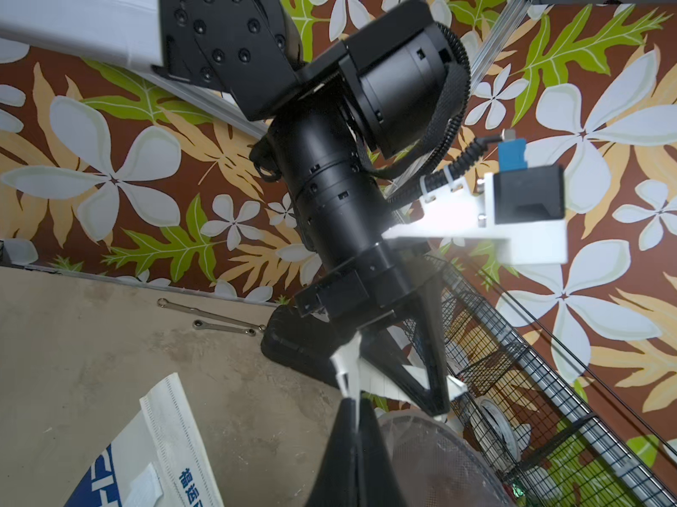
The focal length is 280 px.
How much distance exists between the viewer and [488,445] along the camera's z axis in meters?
0.369

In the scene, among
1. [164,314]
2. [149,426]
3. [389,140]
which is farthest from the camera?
[164,314]

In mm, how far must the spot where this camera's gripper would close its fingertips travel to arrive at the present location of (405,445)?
346

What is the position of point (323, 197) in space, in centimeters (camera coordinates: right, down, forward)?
(-0.8, -3.2, 17.3)

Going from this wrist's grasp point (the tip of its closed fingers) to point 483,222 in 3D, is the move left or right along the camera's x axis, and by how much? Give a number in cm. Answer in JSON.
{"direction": "right", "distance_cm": 7.1}

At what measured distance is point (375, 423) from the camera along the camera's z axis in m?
0.080

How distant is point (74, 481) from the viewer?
0.377 meters

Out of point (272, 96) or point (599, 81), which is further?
point (599, 81)

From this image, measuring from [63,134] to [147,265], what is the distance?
28.8cm

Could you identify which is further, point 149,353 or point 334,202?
point 149,353

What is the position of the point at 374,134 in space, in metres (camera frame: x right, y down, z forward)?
(0.023, -0.069, 0.177)

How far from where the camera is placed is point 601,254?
0.430 metres

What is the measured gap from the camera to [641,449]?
357 millimetres

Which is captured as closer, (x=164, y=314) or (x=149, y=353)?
(x=149, y=353)

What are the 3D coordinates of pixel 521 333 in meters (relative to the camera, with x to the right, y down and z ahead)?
(0.333, 0.135, 0.497)

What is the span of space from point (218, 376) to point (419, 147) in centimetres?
58.0

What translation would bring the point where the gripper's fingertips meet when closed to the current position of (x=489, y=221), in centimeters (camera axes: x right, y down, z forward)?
(7.1, -6.5, 4.5)

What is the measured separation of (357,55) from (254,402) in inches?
23.36

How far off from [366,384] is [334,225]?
0.095 m

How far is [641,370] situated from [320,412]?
0.563 m

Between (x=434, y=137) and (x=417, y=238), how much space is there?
58 millimetres

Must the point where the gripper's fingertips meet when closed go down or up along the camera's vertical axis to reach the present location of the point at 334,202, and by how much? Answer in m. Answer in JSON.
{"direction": "up", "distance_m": 0.079}

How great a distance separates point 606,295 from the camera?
0.415 m

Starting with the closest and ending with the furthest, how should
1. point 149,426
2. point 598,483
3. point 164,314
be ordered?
point 149,426 < point 598,483 < point 164,314

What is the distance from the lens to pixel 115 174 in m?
0.561

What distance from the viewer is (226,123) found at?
57.5 centimetres

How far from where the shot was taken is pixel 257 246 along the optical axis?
0.772 m
